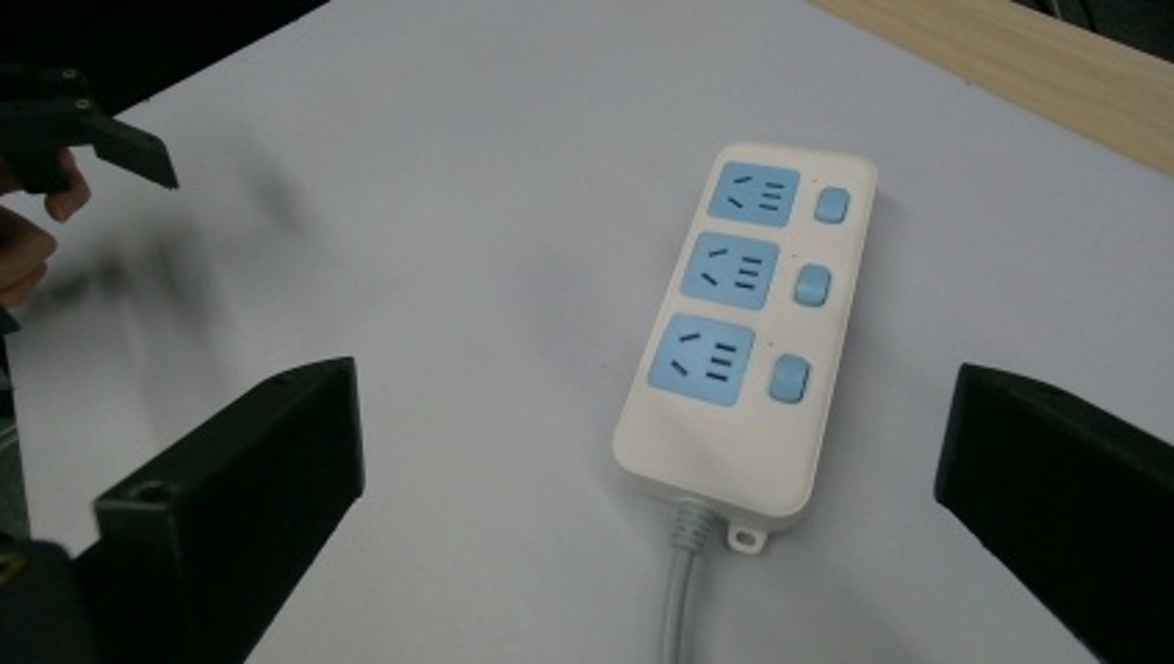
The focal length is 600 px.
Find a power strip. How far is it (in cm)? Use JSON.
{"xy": [718, 430], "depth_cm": 20.9}
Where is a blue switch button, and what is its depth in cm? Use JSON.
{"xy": [787, 380], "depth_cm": 21.1}
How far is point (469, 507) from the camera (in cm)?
24.5
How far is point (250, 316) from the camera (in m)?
0.323
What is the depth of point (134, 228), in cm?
38.1
